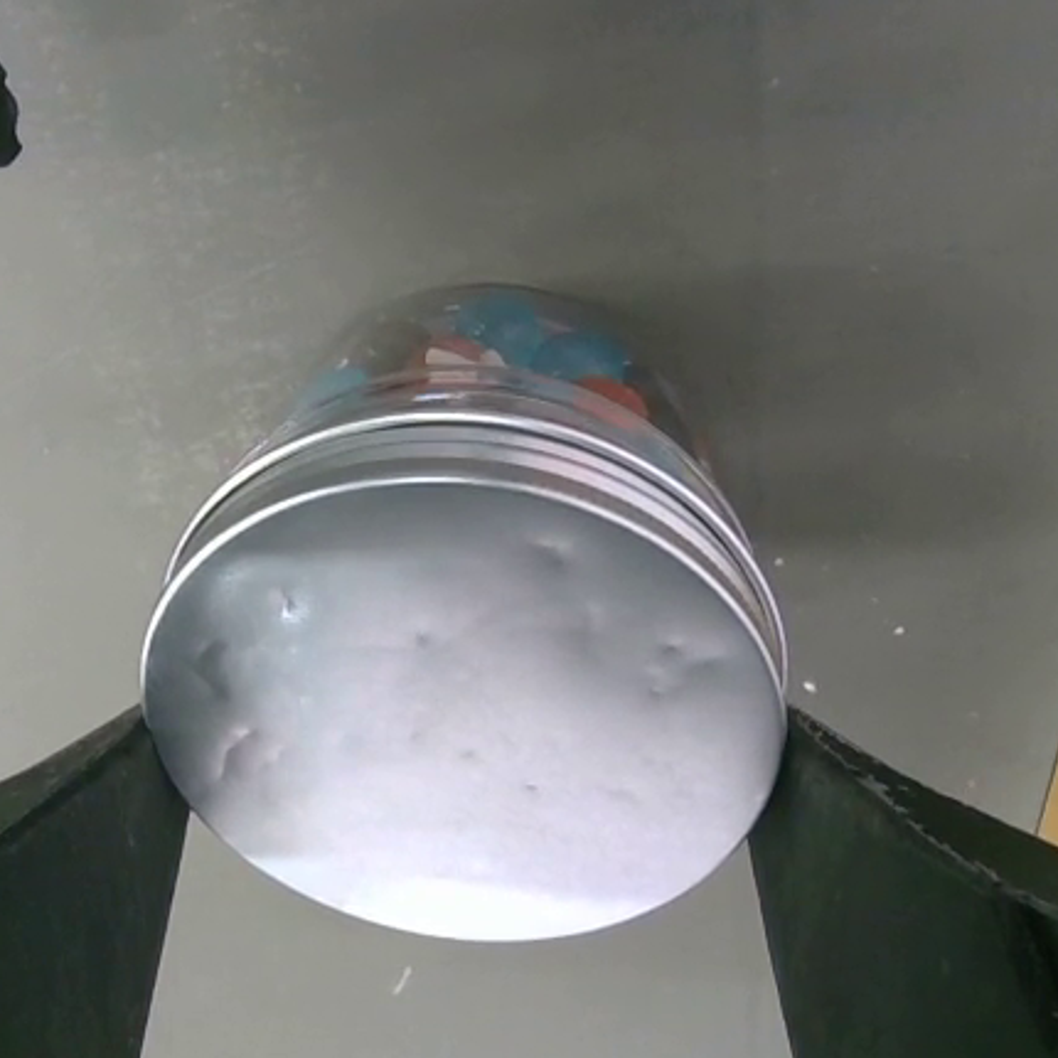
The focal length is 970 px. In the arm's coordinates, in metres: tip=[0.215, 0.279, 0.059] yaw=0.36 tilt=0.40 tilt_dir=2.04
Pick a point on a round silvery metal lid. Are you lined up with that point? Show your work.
Round silvery metal lid: pixel (471, 712)
Going straight down, the gripper lands at: (470, 729)
Offset right in the picture ~ 0.001 m
Offset up in the picture ~ 0.021 m
Picture right, in the arm's axes = (cos(yaw), sin(yaw)) = (cos(0.36), sin(0.36)) = (0.936, 0.352)
Picture up, in the arm's axes = (-sin(yaw), cos(yaw)) = (-0.352, 0.936)
Move = offset right * picture right + offset up * picture up = 0.001 * (0.936, 0.352) + 0.021 * (-0.352, 0.936) = (-0.006, 0.020) m
Goal = tip + move = (0.215, 0.279) + (-0.006, 0.020) = (0.209, 0.299) m
Length of the move = sqrt((-0.006)**2 + 0.020**2) = 0.021 m
Lined up (within 0.02 m)? 0.021 >= 0.02, so no
